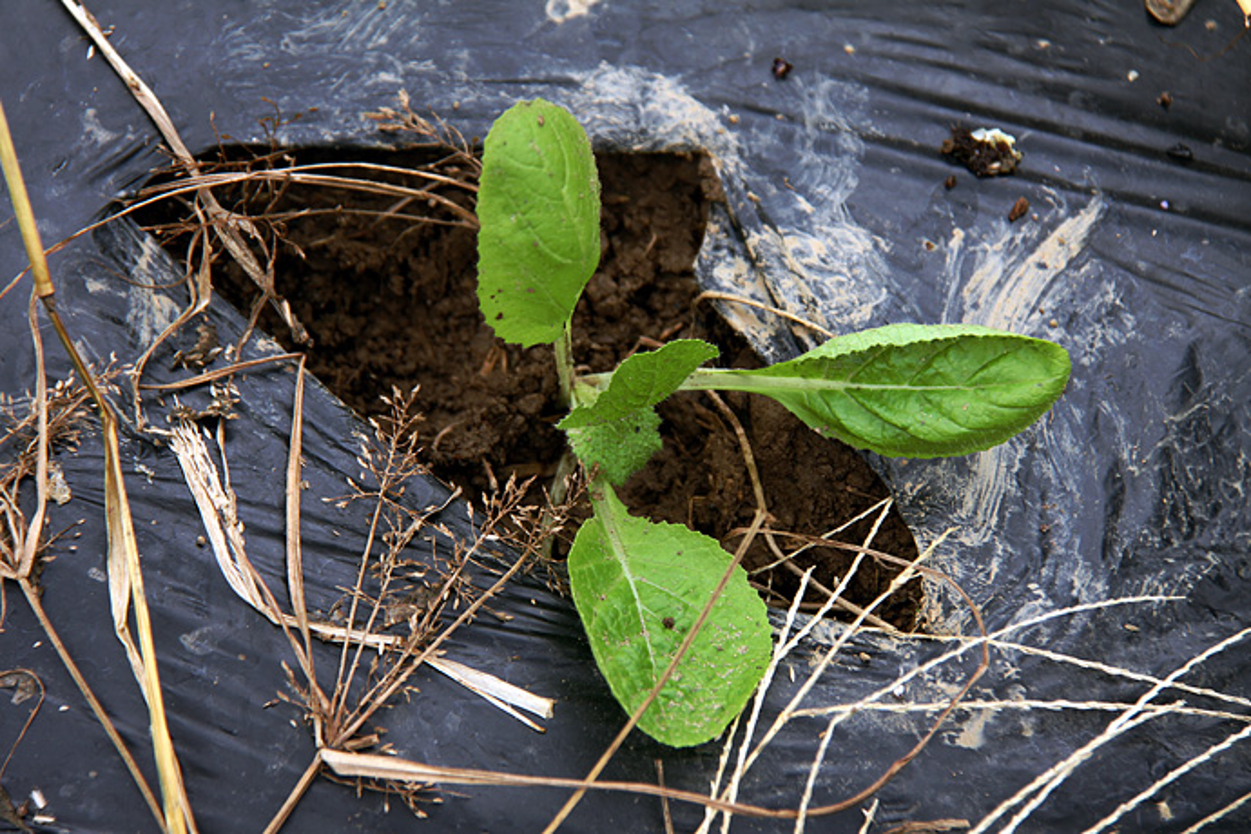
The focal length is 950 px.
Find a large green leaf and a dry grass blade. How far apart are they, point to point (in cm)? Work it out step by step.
Large green leaf: pixel (914, 387), depth ≈ 20.9 cm
Dry grass blade: pixel (294, 528), depth ≈ 20.1 cm
Difference in the image plane ≈ 13.7 cm
Depth difference = 20.9 - 20.1 = 0.8 cm
Straight-line distance = √(difference in the image plane² + depth difference²) = √(13.7² + 0.8²) = 13.7 cm
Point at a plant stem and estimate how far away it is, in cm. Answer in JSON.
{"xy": [564, 363], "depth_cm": 23.5}
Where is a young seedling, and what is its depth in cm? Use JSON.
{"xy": [624, 426], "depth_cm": 21.8}
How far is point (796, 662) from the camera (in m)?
0.21
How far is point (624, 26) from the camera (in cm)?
24.6
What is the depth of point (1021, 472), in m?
0.22
